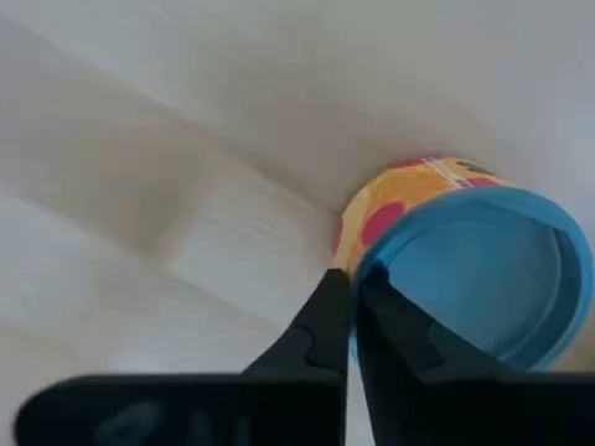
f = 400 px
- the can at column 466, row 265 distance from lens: 12 centimetres.
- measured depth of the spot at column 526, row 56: 11 centimetres.
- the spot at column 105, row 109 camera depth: 12 centimetres.
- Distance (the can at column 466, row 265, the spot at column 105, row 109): 12 centimetres.
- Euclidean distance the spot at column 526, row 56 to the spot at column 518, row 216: 4 centimetres.
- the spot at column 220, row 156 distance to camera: 12 centimetres.
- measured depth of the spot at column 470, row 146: 12 centimetres.
